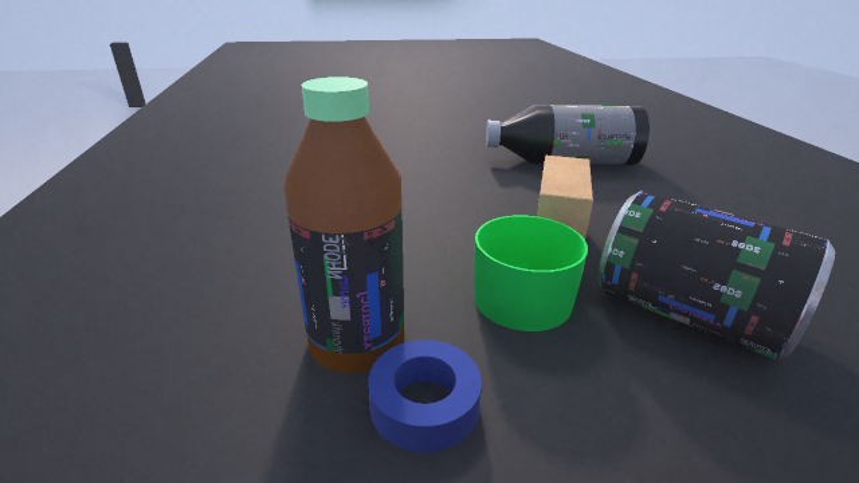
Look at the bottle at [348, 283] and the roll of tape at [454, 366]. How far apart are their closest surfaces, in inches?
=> 0.3 inches
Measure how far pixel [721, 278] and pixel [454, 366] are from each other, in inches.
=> 6.2 inches
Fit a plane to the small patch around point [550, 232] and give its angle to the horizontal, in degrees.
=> 89 deg
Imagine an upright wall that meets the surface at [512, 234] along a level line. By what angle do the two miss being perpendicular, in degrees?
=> 88 deg
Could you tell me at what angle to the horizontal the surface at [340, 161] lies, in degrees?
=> 61 deg
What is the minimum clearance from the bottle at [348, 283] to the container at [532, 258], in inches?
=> 2.1 inches
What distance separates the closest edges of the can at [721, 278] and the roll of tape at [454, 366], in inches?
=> 4.4 inches
